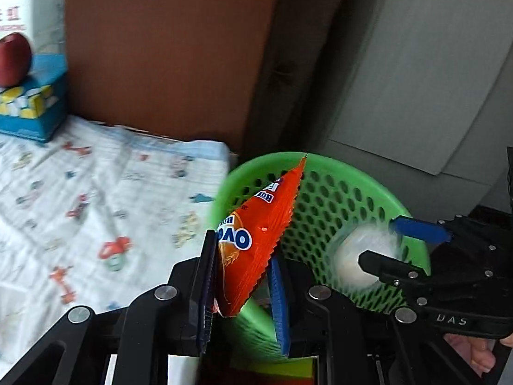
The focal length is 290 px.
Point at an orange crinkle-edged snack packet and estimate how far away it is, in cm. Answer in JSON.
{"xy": [256, 240], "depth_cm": 10.7}
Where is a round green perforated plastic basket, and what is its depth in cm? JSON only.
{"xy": [351, 198], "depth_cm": 39.5}
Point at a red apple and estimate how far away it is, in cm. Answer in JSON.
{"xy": [8, 65], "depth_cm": 31.0}
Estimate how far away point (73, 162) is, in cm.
36.7
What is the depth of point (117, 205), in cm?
32.6
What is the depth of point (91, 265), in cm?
26.2
